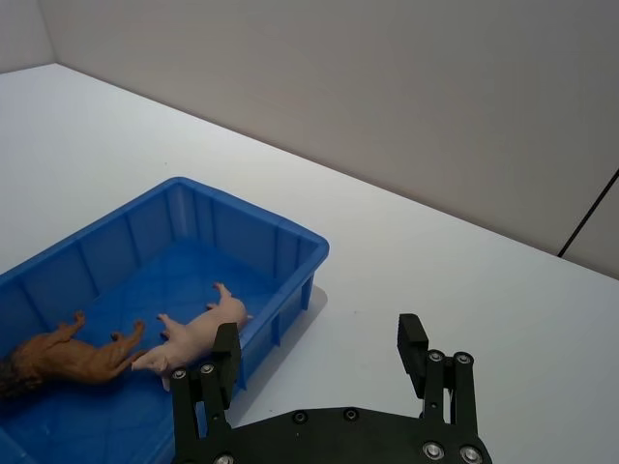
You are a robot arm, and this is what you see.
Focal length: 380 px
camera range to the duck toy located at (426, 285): Not visible
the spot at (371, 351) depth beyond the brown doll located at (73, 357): 67 millimetres
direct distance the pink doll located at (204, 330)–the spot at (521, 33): 406 millimetres
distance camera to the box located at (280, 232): 342 millimetres
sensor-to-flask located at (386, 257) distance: Flask not found
